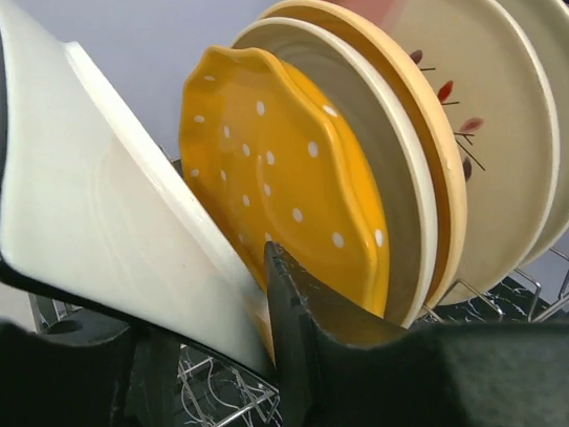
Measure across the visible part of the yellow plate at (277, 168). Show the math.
Real size ≈ 16.4 cm
Edge pixels: (200, 62), (382, 312)
Size in the image = √((382 - 200)² + (312 - 62)²) = 309 px
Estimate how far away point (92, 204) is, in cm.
8.0
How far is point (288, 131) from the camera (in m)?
0.185
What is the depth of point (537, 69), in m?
0.182
